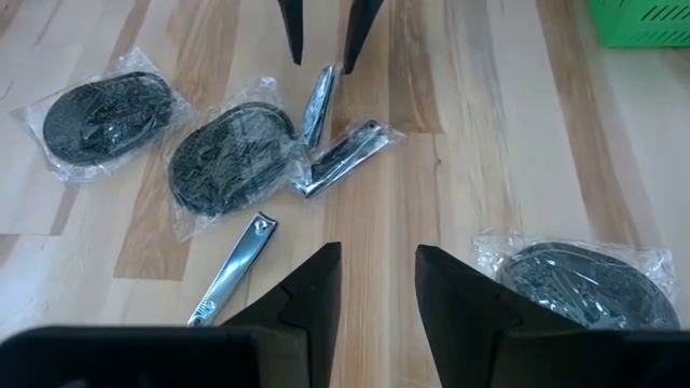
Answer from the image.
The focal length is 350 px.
From where the picture was taken, the bare metal clipper at x=232, y=268 is about twenty-two centimetres away.
Between the spot at pixel x=465, y=123 and the spot at pixel x=416, y=363, the greater distance from the camera belongs to the spot at pixel x=465, y=123.
The scene depth at the spot at pixel x=667, y=163 is twenty-five centimetres.
The estimated depth of the spot at pixel x=82, y=125 from the camera is twenty-six centimetres.
The distance from the camera to the spot at pixel x=477, y=56 is twenty-nine centimetres.
In camera coordinates, the spot at pixel x=142, y=59 has a depth of thirty centimetres.
Straight-line distance, the spot at pixel x=566, y=23 to the bare metal clipper at x=232, y=268: thirty-four centimetres.
The spot at pixel x=566, y=23 is at a depth of thirty centimetres.
